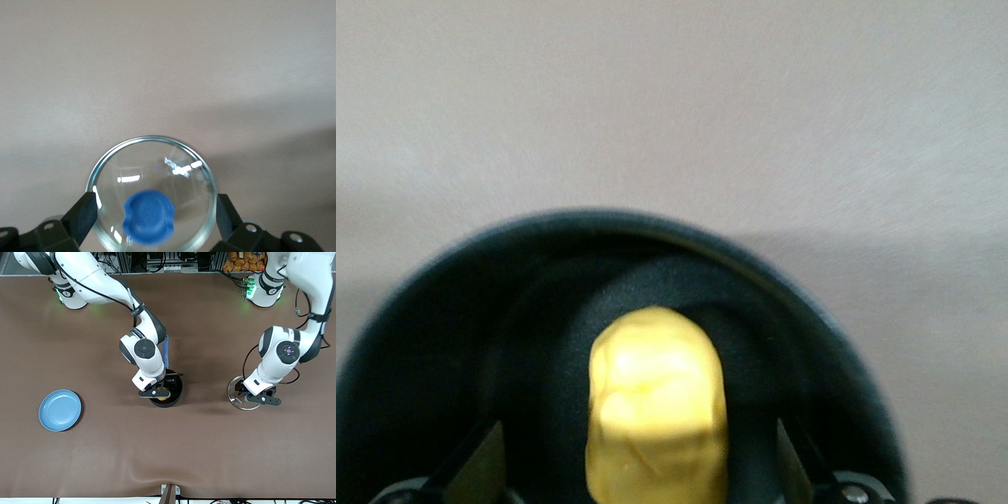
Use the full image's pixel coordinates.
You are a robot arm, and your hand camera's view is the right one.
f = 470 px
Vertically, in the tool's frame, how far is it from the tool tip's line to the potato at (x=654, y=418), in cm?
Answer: up by 1.0
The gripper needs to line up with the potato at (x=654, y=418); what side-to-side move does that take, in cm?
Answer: right by 0.5
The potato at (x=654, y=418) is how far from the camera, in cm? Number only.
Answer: 14.9
